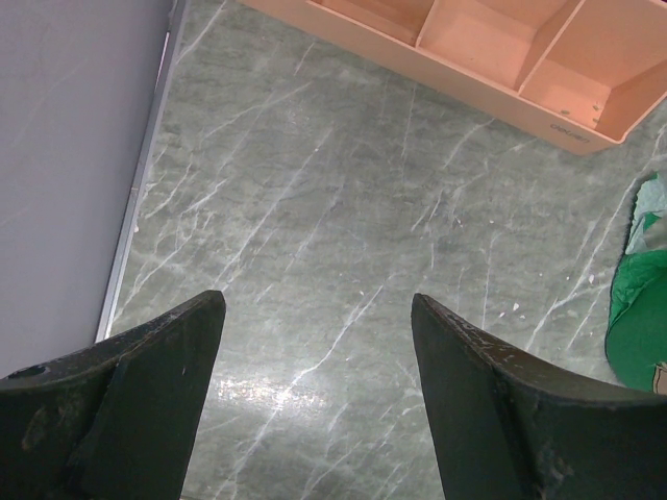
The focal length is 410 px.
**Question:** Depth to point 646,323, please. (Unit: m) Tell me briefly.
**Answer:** In camera coordinates, point 646,323 has a depth of 0.287 metres.

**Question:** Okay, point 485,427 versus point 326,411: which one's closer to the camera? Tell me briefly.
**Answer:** Of point 485,427 and point 326,411, the lower depth value goes to point 485,427.

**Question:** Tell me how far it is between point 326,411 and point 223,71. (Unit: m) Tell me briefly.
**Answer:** The estimated distance from point 223,71 to point 326,411 is 0.283 metres.

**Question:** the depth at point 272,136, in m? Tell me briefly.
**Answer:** From the viewpoint of this photo, point 272,136 is 0.322 metres away.

